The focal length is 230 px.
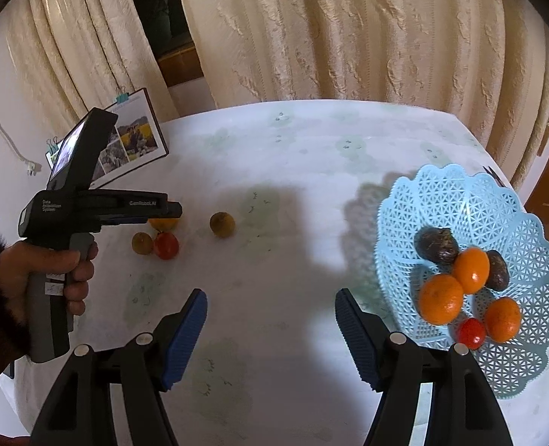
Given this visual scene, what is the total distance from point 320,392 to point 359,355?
0.09m

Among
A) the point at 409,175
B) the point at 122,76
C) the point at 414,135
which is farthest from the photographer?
the point at 122,76

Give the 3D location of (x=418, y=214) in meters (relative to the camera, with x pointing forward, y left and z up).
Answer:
(0.188, -0.135, 0.009)

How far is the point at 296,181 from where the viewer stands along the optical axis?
278mm

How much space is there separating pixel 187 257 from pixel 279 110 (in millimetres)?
313

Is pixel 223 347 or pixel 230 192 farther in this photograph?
pixel 230 192

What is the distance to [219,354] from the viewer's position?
0.534 ft

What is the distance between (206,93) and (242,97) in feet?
0.47

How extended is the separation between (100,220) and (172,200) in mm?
163

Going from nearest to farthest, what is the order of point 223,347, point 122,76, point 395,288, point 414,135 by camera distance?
point 395,288
point 223,347
point 414,135
point 122,76

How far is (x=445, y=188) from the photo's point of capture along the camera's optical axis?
0.610 feet

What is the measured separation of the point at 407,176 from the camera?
0.834 ft

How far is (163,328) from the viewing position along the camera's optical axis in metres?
0.08

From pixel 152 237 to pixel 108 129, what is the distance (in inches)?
5.89

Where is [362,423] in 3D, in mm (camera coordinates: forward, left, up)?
(109, -64, -142)

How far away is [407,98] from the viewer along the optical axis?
22.68 inches

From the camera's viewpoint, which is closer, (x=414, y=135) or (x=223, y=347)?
(x=223, y=347)

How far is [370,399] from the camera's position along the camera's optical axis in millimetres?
121

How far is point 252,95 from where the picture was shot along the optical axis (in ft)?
2.03

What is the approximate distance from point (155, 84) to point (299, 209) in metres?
0.65

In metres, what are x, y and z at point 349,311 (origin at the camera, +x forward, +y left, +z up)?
(0.095, -0.034, -0.039)

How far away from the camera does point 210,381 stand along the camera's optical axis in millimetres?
148

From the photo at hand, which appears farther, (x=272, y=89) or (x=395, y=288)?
(x=272, y=89)
